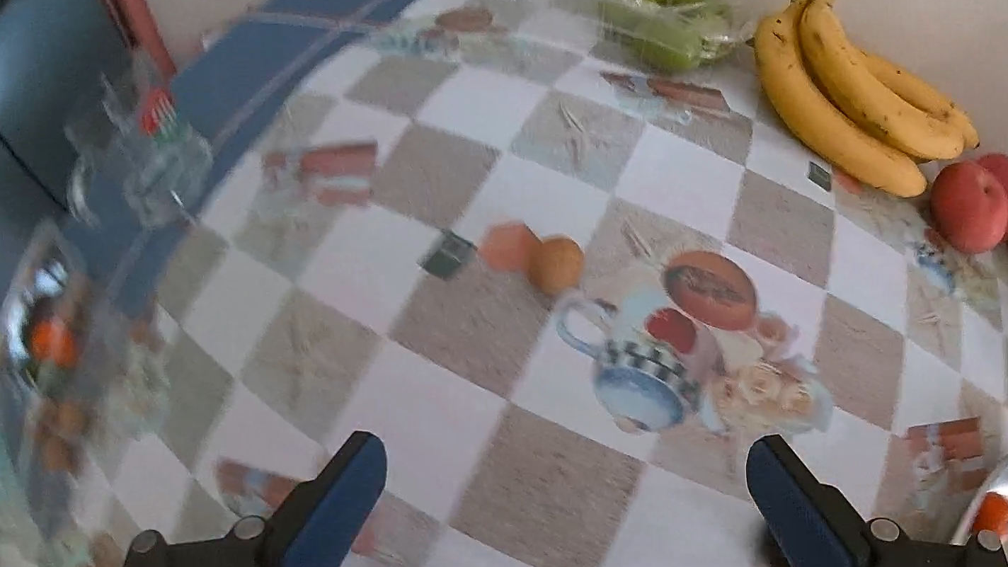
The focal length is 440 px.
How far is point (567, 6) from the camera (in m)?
0.288
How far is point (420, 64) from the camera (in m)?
0.270
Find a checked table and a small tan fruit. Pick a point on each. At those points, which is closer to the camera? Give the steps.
Checked table: at (556, 150), depth: about 24.3 cm
Small tan fruit: at (556, 265), depth: about 19.3 cm
Comparison: 19.3 < 24.3
Answer: small tan fruit
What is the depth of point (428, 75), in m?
0.264
